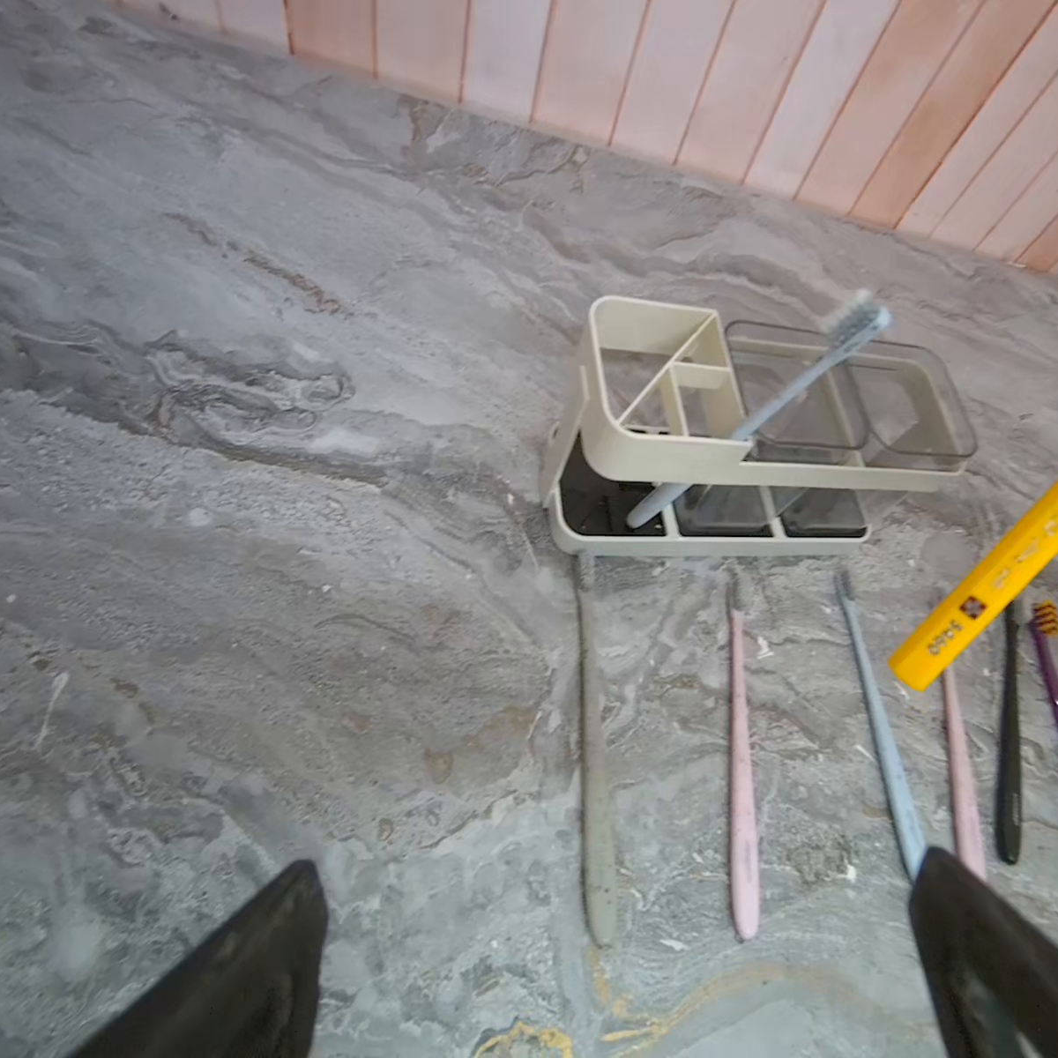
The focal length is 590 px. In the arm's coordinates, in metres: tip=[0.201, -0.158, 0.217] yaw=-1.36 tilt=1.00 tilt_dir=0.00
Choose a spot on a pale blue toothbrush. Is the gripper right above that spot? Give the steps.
Pale blue toothbrush: pixel (775, 402)
Where the gripper would land: (473, 884)
Gap right in the picture ≈ 0.095 m
Gap up in the picture ≈ 0.174 m
Picture right, in the arm's axes = (cos(yaw), sin(yaw)) = (cos(-1.36), sin(-1.36)) = (0.209, -0.978)
Picture up, in the arm's axes = (-sin(yaw), cos(yaw)) = (0.978, 0.209)
Move = gap right × picture right + gap up × picture up = 0.095 × (0.209, -0.978) + 0.174 × (0.978, 0.209) = (0.190, -0.057) m
Target = tip + move = (0.201, -0.158) + (0.190, -0.057) = (0.391, -0.215) m
Length of the move = √(0.190² + (-0.057)²) = 0.198 m
Lined up (within 0.02 m)? 0.198 ≥ 0.02, so no
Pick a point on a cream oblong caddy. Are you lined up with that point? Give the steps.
Cream oblong caddy: pixel (639, 316)
Where the gripper would land: (473, 884)
Gap right in the picture ≈ 0.041 m
Gap up in the picture ≈ 0.231 m
Picture right, in the arm's axes = (cos(yaw), sin(yaw)) = (cos(-1.36), sin(-1.36)) = (0.209, -0.978)
Picture up, in the arm's axes = (-sin(yaw), cos(yaw)) = (0.978, 0.209)
Move = gap right × picture right + gap up × picture up = 0.041 × (0.209, -0.978) + 0.231 × (0.978, 0.209) = (0.234, 0.008) m
Target = tip + move = (0.201, -0.158) + (0.234, 0.008) = (0.435, -0.150) m
Length of the move = √(0.234² + 0.008²) = 0.234 m
Lined up (within 0.02 m)? 0.234 ≥ 0.02, so no
